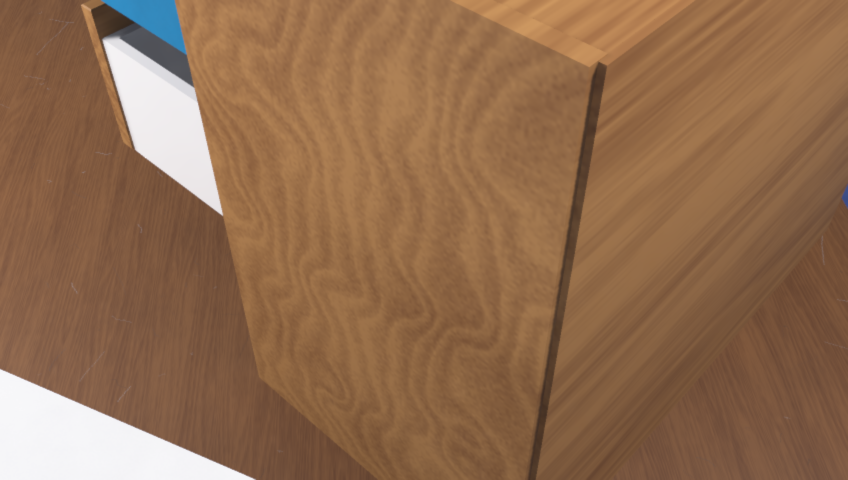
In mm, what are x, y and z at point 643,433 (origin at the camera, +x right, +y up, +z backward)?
(158, -139, -647)

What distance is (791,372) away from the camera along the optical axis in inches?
27.86

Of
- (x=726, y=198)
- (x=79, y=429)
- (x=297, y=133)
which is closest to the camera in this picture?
(x=79, y=429)

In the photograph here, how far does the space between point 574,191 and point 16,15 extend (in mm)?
948

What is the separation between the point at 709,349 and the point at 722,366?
44 millimetres

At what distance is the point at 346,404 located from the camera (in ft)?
1.990

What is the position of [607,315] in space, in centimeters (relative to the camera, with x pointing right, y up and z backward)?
(8.9, -3.7, -43.5)

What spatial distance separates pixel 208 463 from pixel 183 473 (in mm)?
11

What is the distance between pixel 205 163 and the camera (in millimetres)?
599

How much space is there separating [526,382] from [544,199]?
0.385 ft

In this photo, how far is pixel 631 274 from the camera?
431 mm

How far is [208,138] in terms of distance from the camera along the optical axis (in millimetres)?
530

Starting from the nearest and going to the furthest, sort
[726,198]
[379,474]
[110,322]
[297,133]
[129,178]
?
1. [297,133]
2. [726,198]
3. [379,474]
4. [110,322]
5. [129,178]

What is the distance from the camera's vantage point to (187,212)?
2.741 feet

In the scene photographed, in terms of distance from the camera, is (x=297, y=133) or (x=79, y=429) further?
(x=297, y=133)

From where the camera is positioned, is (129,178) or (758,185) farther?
(129,178)

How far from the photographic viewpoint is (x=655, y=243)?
0.436 m

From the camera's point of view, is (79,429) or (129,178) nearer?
(79,429)

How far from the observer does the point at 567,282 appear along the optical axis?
14.68 inches

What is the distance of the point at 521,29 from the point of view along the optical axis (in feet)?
1.015

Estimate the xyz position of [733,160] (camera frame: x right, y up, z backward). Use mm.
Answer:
(161, 41, -467)

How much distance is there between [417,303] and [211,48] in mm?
170

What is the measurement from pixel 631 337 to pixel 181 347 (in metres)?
0.390
